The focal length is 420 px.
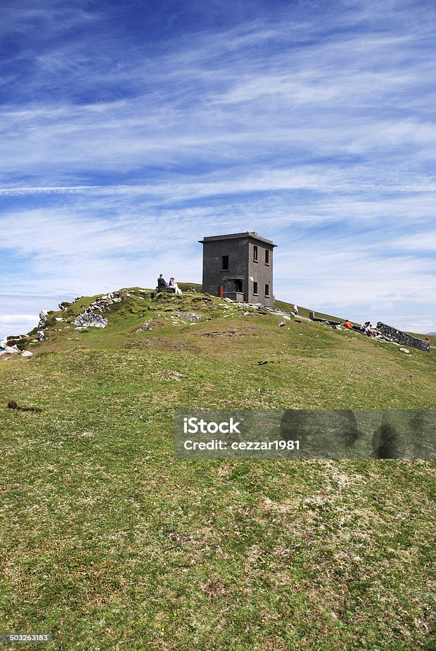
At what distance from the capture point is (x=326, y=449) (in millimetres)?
21672

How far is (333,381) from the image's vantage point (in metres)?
32.6

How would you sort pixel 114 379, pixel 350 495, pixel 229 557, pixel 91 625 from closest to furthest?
pixel 91 625 → pixel 229 557 → pixel 350 495 → pixel 114 379

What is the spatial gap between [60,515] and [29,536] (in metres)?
1.23

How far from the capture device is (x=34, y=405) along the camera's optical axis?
79.0ft

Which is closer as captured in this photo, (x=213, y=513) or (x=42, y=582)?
(x=42, y=582)

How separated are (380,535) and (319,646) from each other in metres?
5.68

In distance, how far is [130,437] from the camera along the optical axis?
20641 mm

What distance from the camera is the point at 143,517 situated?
1488 cm

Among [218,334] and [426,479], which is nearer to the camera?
[426,479]

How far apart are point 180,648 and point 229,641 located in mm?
1219

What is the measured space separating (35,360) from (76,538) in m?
23.0

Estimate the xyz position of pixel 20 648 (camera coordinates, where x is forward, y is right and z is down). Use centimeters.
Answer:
(1002, -467, 763)

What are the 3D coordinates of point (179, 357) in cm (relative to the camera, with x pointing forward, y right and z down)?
(3500, -317, 265)

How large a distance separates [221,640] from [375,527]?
7.61m

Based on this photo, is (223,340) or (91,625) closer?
(91,625)

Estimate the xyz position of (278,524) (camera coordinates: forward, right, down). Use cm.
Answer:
(1516, 214, 711)

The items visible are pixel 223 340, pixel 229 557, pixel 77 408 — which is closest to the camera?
pixel 229 557

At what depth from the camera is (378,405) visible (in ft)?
94.0

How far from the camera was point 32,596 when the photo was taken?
11.4m

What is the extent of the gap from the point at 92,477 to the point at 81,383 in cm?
1175

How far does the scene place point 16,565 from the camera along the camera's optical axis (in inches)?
487

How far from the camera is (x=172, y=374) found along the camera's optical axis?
98.4 feet
